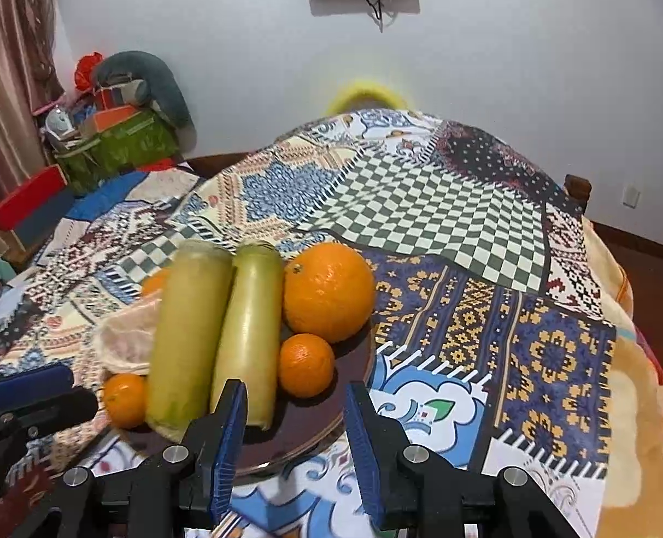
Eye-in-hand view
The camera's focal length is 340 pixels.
How far back from the lens is point 251,336?
[A] 3 cm
[B] 9 cm
[C] 5 cm
[D] 18 cm
Answer:
D
Quick one: depth of point 534,246?
[A] 31 cm
[B] 119 cm
[C] 60 cm
[D] 235 cm
Answer:
A
How far from the camera would you say point 297,484 is?
[A] 15 cm
[B] 31 cm
Answer:
A
is the camera less than 10 cm away from point 580,284
[A] Yes
[B] No
Answer:
B
I need to know: is point 324,39 over 70 cm from the camera?
[A] No
[B] Yes
Answer:
B
What depth does the camera see point 48,86 at?
[A] 64 cm
[B] 33 cm
[C] 236 cm
[D] 123 cm
Answer:
D
Point 48,86 and point 391,200: distance?
[A] 308 cm
[B] 448 cm
[C] 212 cm
Answer:
C
Guess how far point 391,200 is from the lens.
[A] 39 cm
[B] 8 cm
[C] 18 cm
[D] 84 cm
Answer:
A
